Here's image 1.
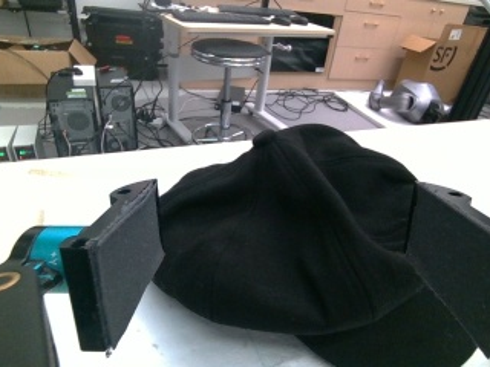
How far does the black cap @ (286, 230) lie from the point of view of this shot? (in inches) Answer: 8.8 in.
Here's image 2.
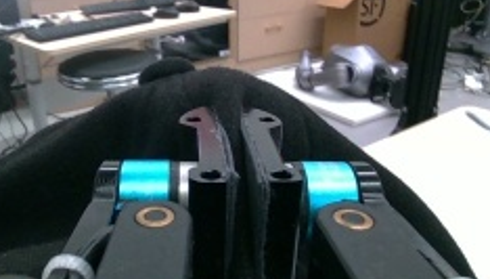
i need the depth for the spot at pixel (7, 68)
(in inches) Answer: 95.5 in.
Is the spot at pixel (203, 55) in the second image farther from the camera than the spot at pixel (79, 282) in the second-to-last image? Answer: Yes.
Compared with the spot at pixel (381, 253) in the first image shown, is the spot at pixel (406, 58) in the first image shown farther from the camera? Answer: Yes.
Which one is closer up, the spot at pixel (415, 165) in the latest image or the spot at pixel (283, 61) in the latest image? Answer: The spot at pixel (415, 165) in the latest image.
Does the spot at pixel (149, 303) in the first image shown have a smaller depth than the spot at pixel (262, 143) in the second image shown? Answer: No.
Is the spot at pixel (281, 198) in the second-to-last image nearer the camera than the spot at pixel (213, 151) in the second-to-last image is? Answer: Yes.
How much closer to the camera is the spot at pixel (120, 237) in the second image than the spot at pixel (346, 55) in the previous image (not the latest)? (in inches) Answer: 110.6 in.
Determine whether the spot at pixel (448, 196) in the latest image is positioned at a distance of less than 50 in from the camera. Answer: Yes.
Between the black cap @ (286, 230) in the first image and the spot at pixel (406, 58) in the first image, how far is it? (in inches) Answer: 124.6 in.
